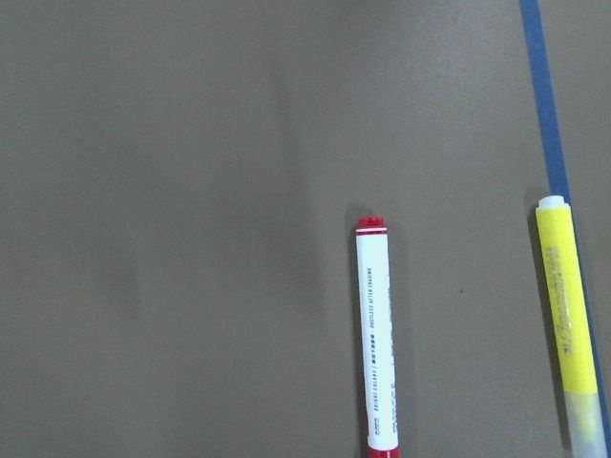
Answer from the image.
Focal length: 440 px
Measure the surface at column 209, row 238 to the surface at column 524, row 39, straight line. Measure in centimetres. 19.9 centimeters
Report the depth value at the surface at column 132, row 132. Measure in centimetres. 23.6 centimeters
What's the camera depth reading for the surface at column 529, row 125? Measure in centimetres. 23.6 centimeters
